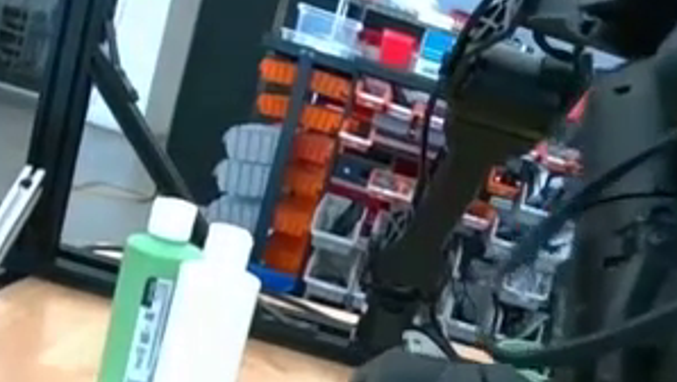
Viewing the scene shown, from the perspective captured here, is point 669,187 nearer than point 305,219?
Yes

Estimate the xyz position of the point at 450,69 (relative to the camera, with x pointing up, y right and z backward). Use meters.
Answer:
(0.081, 0.077, -0.503)

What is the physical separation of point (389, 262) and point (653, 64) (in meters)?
0.50

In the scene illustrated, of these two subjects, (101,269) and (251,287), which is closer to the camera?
(251,287)

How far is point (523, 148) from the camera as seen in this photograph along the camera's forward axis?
0.53m

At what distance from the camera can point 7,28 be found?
5065 millimetres

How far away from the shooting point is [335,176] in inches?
100.44

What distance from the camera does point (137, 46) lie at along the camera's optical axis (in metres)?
4.72

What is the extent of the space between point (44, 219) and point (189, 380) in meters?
0.36

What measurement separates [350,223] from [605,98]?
2228 mm

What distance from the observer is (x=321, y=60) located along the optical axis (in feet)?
8.47

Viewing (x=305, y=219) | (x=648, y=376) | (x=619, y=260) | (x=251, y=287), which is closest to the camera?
(x=648, y=376)

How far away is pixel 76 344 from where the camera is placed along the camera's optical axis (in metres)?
0.63

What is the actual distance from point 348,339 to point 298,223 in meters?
1.86

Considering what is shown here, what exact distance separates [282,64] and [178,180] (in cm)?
200.7

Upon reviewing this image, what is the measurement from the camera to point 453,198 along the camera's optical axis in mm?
608

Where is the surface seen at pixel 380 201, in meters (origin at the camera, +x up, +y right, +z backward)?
(-0.038, 0.142, -2.406)

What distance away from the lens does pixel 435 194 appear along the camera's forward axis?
1.996 feet

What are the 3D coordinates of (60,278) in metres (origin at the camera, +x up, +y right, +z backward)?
(-0.089, -0.275, -0.754)

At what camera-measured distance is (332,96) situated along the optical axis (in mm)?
2588

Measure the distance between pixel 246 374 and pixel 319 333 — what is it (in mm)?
123

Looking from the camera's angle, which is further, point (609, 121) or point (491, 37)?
point (491, 37)

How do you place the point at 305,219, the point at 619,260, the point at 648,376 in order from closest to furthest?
the point at 648,376, the point at 619,260, the point at 305,219
